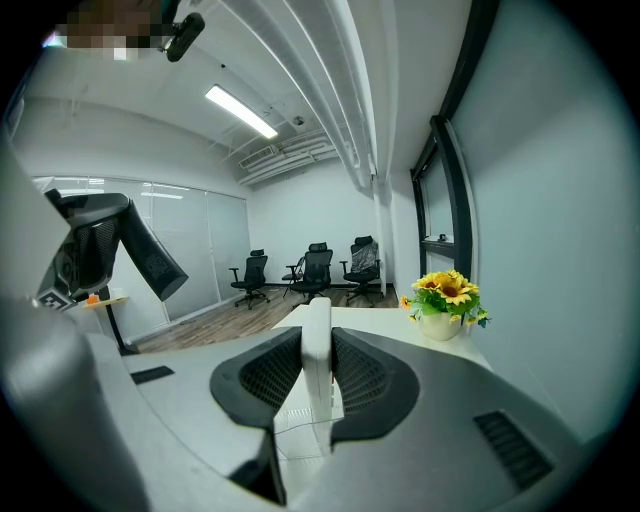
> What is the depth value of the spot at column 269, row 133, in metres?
approx. 1.866m
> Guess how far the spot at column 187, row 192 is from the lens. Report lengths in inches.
approx. 84.8in
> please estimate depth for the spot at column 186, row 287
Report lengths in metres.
approx. 2.140m
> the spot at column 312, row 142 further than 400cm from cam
nope
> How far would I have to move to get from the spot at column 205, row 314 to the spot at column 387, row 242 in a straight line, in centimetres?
approx. 359.1cm
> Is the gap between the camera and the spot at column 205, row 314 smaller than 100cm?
nope
